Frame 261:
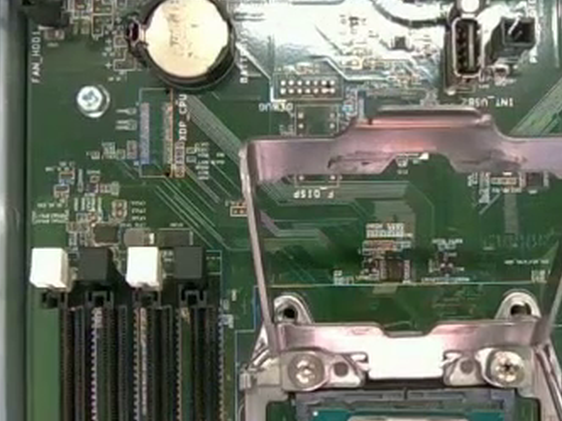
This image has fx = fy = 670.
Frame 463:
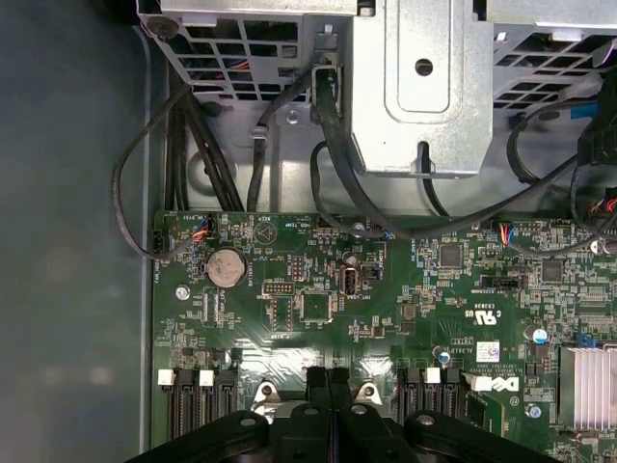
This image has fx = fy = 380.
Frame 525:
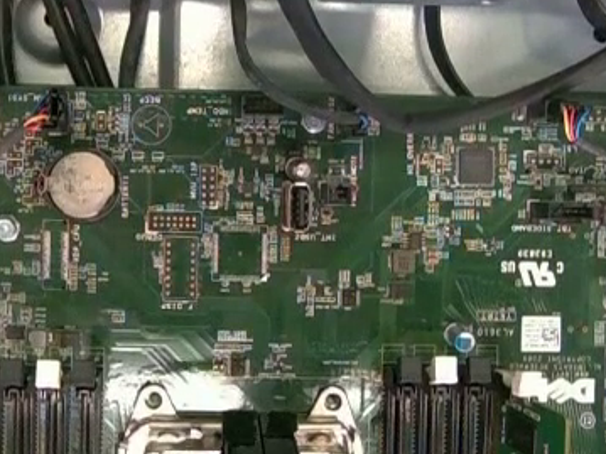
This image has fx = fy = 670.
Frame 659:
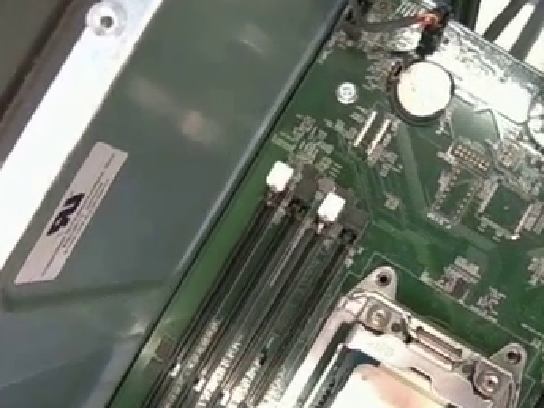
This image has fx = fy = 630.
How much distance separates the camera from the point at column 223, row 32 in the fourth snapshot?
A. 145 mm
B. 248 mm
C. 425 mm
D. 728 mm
A
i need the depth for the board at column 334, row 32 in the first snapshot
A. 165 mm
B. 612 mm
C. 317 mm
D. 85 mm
A
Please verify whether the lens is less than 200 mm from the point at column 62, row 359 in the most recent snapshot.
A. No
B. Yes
B
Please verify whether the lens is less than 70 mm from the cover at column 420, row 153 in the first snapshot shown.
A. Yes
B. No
B
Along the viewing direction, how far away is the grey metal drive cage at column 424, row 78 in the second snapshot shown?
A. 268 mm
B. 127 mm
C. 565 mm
B
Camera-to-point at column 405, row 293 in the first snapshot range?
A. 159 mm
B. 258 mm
A
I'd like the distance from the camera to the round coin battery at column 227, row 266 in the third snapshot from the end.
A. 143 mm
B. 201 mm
B
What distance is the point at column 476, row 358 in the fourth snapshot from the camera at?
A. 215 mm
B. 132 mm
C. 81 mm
A
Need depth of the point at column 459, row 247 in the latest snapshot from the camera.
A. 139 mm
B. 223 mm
B
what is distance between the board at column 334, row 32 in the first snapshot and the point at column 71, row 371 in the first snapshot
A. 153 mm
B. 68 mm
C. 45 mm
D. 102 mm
D
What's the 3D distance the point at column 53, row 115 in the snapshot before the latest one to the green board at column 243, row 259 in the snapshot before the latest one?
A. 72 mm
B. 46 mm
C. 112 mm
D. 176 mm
A
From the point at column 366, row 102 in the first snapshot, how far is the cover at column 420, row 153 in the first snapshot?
18 mm
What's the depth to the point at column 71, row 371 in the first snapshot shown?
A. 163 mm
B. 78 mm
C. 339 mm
A
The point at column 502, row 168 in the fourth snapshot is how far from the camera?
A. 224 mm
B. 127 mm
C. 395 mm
A
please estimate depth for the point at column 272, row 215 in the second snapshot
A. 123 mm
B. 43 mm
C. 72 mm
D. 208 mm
D
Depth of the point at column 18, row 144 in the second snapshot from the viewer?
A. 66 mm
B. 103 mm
B
